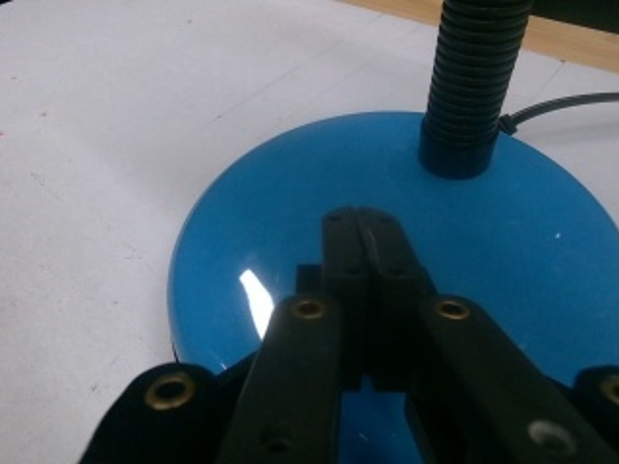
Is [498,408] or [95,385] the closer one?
[498,408]

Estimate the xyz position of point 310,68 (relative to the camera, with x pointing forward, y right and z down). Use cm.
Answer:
(24.5, 0.1, -9.5)

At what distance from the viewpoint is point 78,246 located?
164 mm

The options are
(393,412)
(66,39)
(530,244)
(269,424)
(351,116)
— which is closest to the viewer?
(269,424)

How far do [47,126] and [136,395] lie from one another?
0.215 meters

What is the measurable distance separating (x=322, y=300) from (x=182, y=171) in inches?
5.46

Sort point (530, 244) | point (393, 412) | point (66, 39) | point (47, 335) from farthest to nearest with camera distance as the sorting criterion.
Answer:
1. point (66, 39)
2. point (47, 335)
3. point (530, 244)
4. point (393, 412)

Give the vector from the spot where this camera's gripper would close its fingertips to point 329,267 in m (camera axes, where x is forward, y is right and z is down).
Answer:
(-0.030, -0.008, 0.000)

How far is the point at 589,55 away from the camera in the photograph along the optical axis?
256 millimetres

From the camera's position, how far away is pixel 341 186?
0.452 ft

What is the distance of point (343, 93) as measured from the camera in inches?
8.85

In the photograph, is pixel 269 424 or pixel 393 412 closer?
pixel 269 424

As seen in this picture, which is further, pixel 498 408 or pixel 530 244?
pixel 530 244

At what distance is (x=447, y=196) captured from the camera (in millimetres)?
132

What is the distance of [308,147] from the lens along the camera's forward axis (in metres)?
0.152

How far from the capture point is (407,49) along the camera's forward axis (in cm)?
25.4

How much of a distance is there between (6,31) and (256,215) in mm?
301

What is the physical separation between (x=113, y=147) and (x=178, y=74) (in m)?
0.072

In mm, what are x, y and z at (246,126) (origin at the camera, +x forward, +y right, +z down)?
(211, -31, -53)

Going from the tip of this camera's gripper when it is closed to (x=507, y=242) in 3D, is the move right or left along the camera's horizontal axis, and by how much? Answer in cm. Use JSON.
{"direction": "right", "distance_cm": 4.4}

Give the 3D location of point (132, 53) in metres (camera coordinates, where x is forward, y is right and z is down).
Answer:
(0.275, -0.114, -0.116)

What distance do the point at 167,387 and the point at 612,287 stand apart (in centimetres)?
10.9

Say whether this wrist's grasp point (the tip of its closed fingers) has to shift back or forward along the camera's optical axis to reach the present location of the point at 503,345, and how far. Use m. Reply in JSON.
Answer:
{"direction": "back", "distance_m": 0.052}

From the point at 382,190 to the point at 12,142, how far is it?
7.61 inches

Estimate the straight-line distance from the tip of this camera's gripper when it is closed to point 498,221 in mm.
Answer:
46

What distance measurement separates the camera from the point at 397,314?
0.073m

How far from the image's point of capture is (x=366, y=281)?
0.255 ft
